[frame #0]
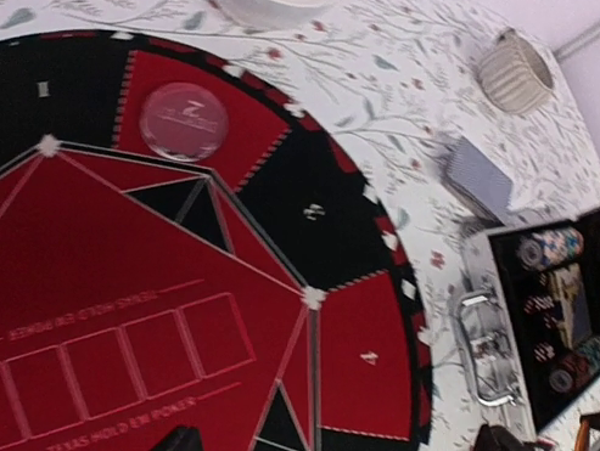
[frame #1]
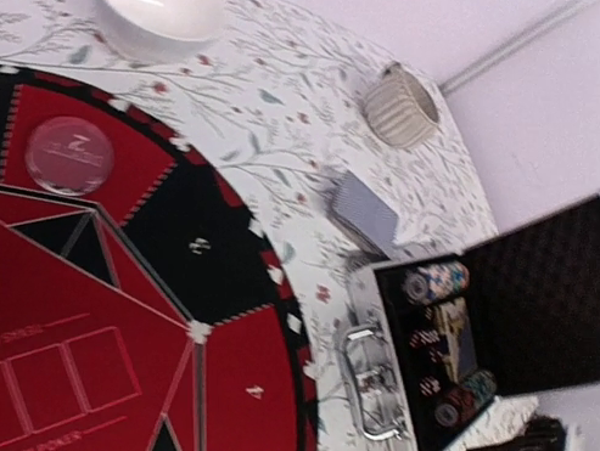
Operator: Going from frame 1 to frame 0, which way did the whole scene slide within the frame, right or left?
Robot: right
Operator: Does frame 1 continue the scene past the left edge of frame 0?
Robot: no
